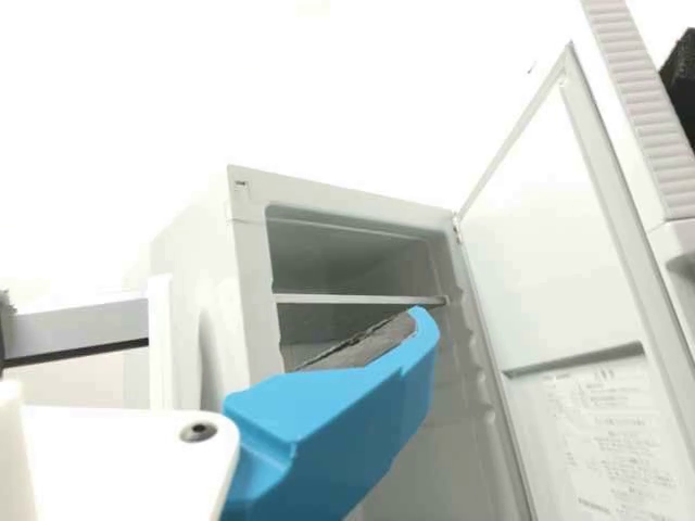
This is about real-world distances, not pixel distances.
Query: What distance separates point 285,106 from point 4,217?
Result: My estimate is 556 mm.
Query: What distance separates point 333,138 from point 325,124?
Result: My estimate is 38 mm.
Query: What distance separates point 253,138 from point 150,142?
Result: My estimate is 198 mm.
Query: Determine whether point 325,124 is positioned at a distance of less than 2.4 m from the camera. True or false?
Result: True
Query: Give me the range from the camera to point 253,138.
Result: About 953 mm.
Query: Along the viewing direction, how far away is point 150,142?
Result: 932 mm.
